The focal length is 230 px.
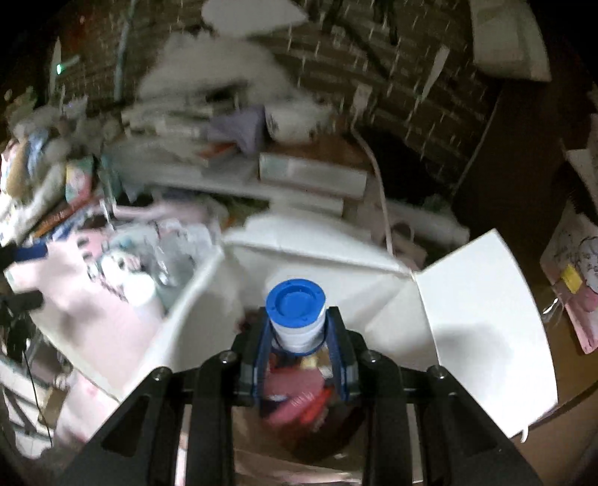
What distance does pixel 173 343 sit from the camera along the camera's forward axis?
0.364 ft

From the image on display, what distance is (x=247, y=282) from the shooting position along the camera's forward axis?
18.9cm

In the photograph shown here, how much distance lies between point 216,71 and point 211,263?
0.430 meters

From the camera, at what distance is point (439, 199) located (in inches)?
20.91

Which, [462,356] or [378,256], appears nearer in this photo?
[462,356]

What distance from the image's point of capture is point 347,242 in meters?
0.189

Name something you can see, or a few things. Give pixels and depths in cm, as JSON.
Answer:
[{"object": "open white cardboard box", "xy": [478, 299], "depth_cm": 10.6}, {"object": "blue lid", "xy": [295, 307], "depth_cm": 11.6}]

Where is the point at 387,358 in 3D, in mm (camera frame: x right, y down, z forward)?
(34, 40, 76)

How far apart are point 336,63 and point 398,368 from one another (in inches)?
24.95

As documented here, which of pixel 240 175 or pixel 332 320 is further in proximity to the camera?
pixel 240 175

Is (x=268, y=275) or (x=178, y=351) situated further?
(x=268, y=275)

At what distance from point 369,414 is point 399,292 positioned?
13.0 centimetres

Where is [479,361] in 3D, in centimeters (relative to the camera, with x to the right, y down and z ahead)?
(10.3, 6.2, 9.0)

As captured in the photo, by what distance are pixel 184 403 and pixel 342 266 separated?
0.140 m

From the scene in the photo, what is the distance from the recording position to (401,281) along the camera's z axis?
165mm

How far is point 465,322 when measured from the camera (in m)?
0.108

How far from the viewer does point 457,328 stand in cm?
11.2

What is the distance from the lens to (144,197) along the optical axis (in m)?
0.327
